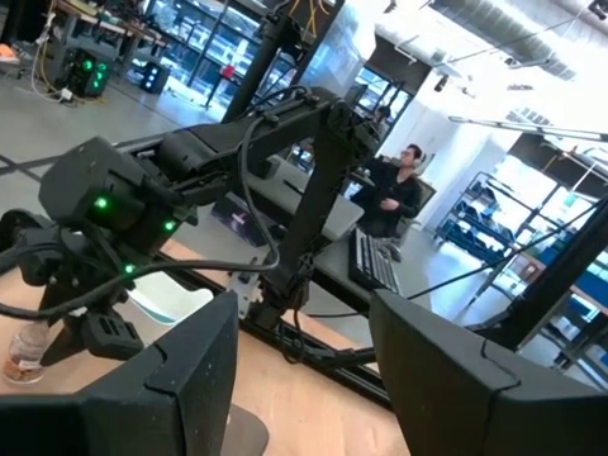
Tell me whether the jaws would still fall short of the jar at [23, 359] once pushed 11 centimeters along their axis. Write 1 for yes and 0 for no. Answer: 1
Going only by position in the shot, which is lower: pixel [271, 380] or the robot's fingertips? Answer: pixel [271, 380]
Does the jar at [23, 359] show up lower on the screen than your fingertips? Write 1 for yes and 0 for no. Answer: 1
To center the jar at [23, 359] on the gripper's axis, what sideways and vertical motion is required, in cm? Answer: left by 25.1 / down by 20.3
